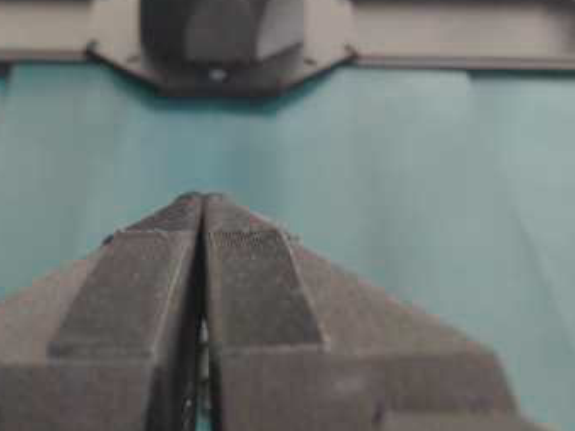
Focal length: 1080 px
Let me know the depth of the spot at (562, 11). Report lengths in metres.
about 0.884 m
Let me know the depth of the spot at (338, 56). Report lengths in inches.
about 30.2 in
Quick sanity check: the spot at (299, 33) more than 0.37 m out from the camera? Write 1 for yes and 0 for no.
1
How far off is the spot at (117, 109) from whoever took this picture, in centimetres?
about 70.9 cm
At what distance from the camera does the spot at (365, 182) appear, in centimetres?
about 65.0 cm
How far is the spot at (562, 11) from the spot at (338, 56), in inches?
about 9.0 in
